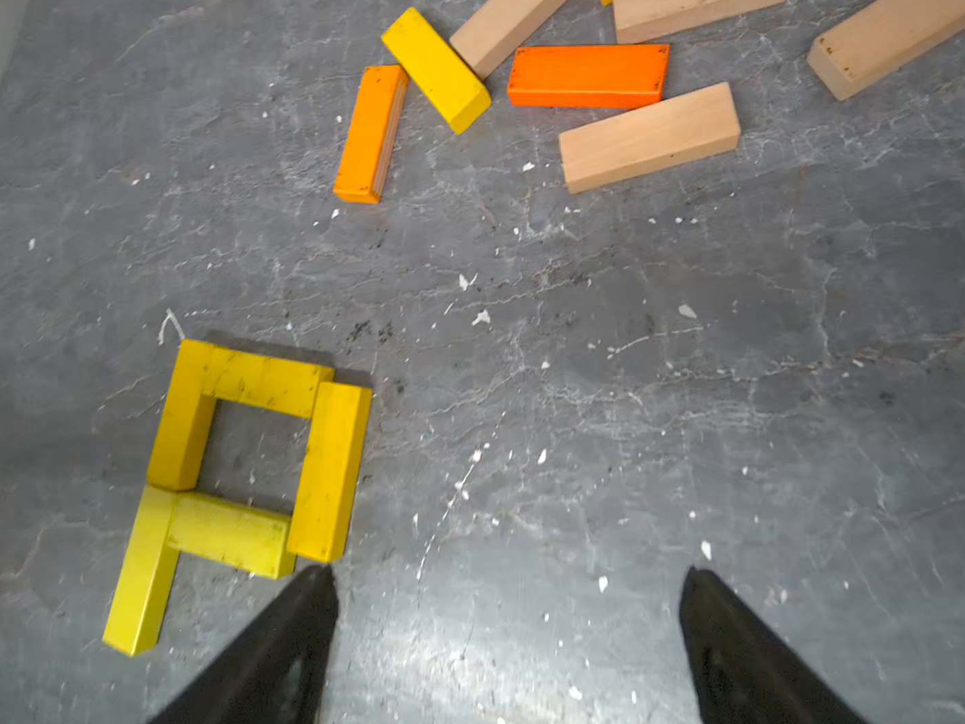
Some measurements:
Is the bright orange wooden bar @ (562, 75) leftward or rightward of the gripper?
Right.

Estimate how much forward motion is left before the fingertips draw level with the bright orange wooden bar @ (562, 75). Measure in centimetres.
Roughly 23.6 cm.

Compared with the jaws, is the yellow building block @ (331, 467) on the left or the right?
Left.

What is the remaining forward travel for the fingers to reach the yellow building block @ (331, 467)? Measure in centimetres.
Roughly 13.5 cm.

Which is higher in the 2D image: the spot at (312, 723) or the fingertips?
The fingertips.

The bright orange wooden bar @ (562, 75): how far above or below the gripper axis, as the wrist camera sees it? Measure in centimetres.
Up by 9.1 cm.

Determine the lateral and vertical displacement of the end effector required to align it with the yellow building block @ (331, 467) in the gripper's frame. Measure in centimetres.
Left by 10.5 cm, down by 9.4 cm.

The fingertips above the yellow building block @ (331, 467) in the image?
No.

